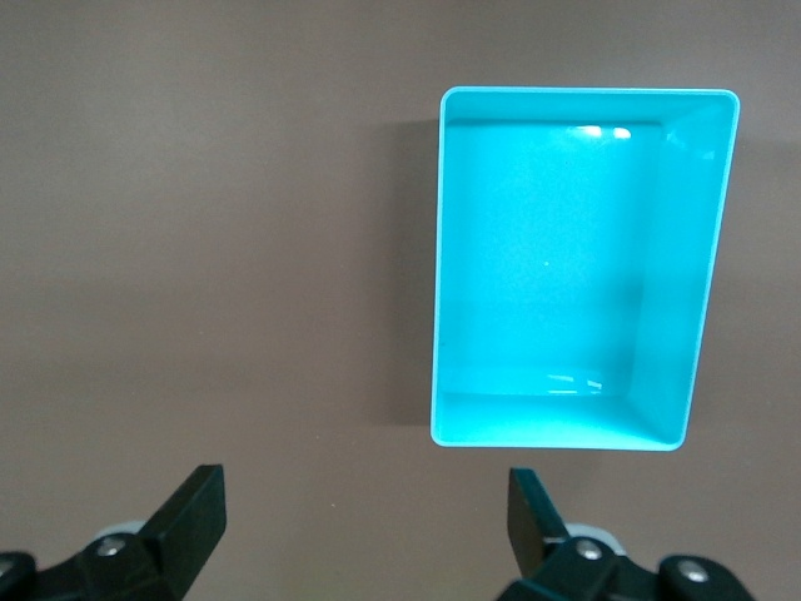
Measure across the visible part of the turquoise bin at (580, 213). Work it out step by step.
Real span ≈ 25.4 cm
Edge pixels: (437, 264), (711, 271)
Span in pixels = √((711 − 437)² + (271 − 264)²) = 274 px
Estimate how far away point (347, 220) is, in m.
0.52
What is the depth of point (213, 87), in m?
0.49
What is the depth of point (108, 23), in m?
0.48
